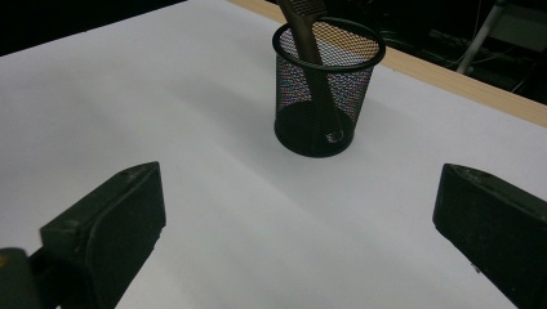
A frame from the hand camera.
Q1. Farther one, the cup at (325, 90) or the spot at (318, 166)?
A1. The spot at (318, 166).

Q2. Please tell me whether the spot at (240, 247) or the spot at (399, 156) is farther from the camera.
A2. The spot at (399, 156).

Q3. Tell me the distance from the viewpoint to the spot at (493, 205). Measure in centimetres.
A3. 7 centimetres.

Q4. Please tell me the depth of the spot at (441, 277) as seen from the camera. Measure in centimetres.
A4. 20 centimetres.

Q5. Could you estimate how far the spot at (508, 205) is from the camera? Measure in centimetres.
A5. 7 centimetres.

